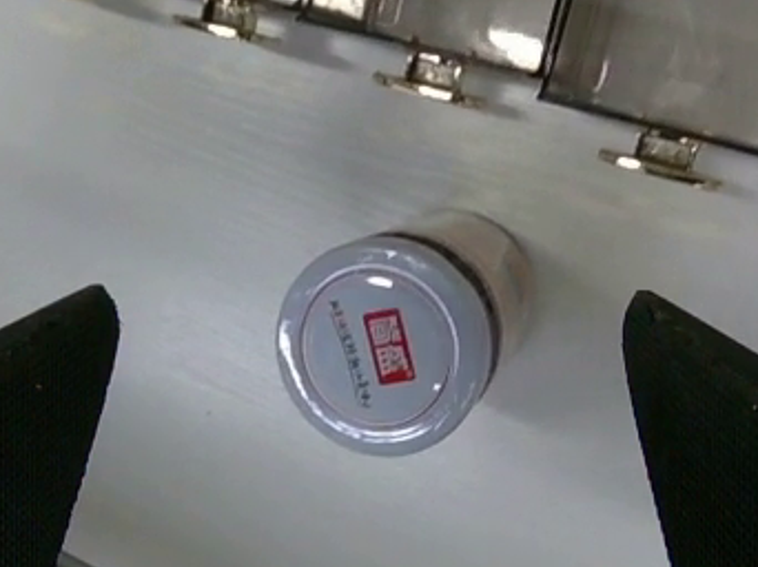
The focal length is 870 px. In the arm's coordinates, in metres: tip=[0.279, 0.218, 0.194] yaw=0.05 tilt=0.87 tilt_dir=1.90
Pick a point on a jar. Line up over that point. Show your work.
Jar: pixel (397, 324)
Spot straight below the gripper: (544, 225)
Gap right in the image ≈ -0.024 m
Gap up in the image ≈ -0.020 m
Image right, in the arm's axes = (cos(yaw), sin(yaw)) = (cos(0.05), sin(0.05)) = (0.999, 0.050)
Image up, in the arm's axes = (-sin(yaw), cos(yaw)) = (-0.050, 0.999)
Move = gap right × image right + gap up × image up = -0.024 × (0.999, 0.050) + (-0.020) × (-0.050, 0.999) = (-0.023, -0.021) m
Goal = tip + move = (0.279, 0.218) + (-0.023, -0.021) = (0.256, 0.197) m
Distance to move = √((-0.023)² + (-0.021)²) = 0.031 m
Lined up already (within 0.02 m)? 0.031 ≥ 0.02, so no
